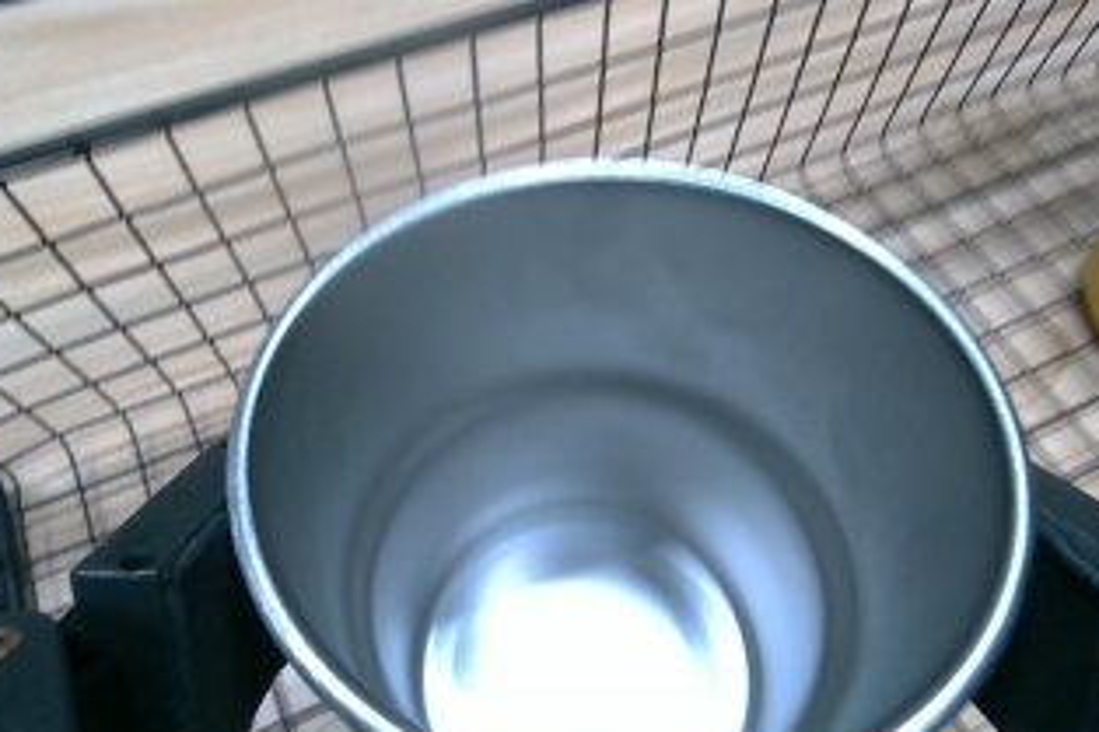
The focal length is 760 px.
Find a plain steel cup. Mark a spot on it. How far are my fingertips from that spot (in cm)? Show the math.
Where the fingertips would meet: at (586, 471), depth ≈ 11.4 cm
Plain steel cup: at (628, 464), depth ≈ 12.7 cm
Ahead = object depth − fingertip depth = 12.7 − 11.4 = 1.3 cm
Right of the fingertips ≈ 0.8 cm
Down from the fingertips ≈ 0.0 cm
Straight-line distance = √(ahead² + right² + down²) = √(1.3² + 0.8² + 0.0²) = 1.5 cm
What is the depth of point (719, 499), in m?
0.120
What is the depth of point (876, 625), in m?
0.084
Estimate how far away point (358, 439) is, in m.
0.091
